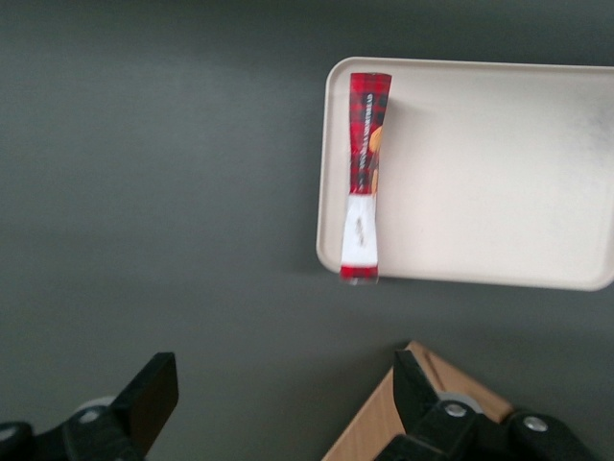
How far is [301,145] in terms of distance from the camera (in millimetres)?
477

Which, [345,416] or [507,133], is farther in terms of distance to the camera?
[345,416]

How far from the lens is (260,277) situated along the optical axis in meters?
0.51

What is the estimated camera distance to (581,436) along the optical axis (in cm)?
50.4

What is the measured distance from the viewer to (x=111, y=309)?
535 mm

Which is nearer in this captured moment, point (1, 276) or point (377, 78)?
point (377, 78)

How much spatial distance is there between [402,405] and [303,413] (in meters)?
0.45

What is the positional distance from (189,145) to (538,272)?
48.3 cm

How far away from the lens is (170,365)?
0.464 ft

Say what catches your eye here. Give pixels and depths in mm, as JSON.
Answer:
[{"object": "tray", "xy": [480, 162], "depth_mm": 462}]

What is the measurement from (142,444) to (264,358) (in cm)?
42.2

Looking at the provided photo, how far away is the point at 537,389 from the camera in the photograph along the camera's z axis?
0.50m

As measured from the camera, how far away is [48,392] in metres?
0.56

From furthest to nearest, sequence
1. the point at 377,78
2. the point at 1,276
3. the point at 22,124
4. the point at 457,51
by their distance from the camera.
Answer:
the point at 1,276 → the point at 22,124 → the point at 457,51 → the point at 377,78

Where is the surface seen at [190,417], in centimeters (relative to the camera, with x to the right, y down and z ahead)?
(-17.8, 27.1, 55.2)

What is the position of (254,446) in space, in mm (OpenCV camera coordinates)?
(-82, 313, 550)

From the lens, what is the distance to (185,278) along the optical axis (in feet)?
1.70

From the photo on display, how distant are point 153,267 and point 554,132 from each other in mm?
547
